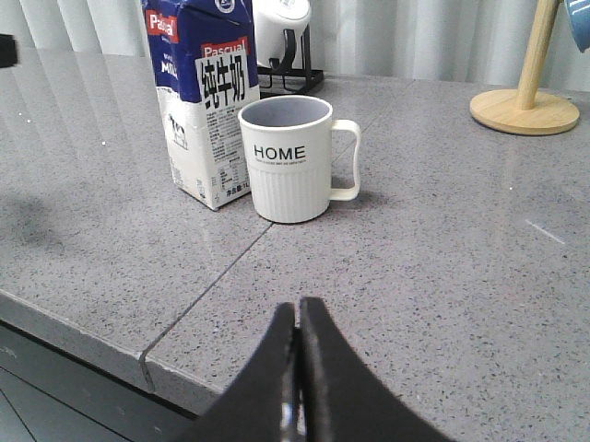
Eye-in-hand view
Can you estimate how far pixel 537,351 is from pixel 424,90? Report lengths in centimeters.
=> 50.5 cm.
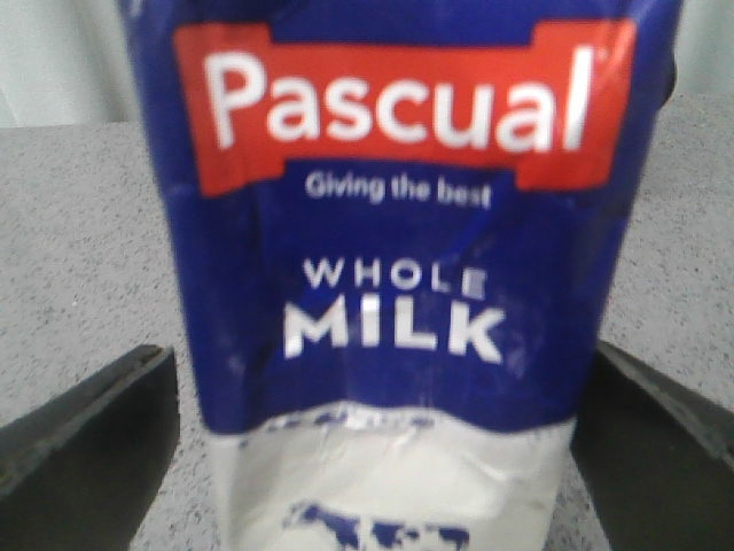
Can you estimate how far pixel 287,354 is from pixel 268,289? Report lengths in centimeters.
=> 1.3 cm.
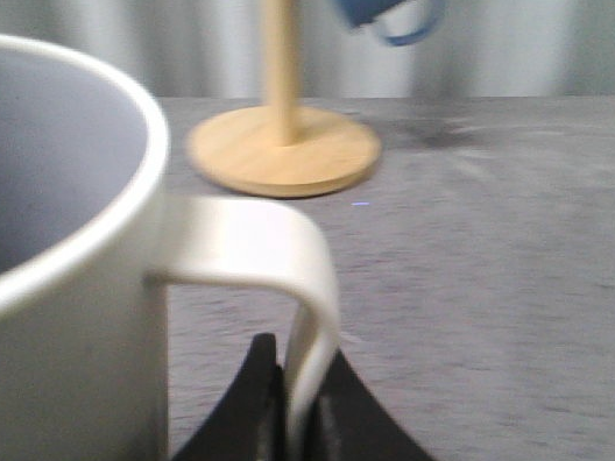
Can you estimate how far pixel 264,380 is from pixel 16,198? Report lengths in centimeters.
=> 5.9 cm.
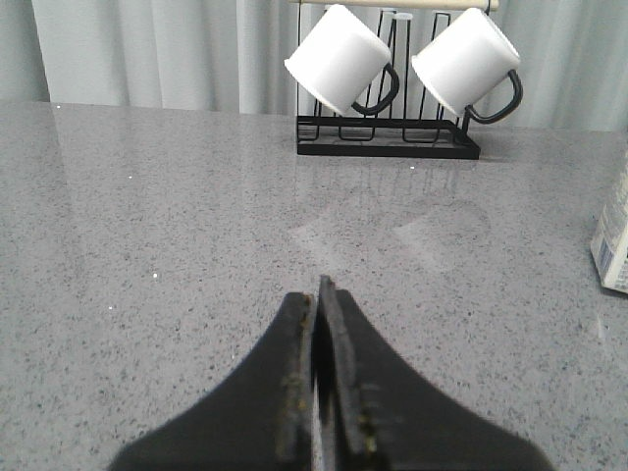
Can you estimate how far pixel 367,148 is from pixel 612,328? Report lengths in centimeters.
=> 33.9 cm.
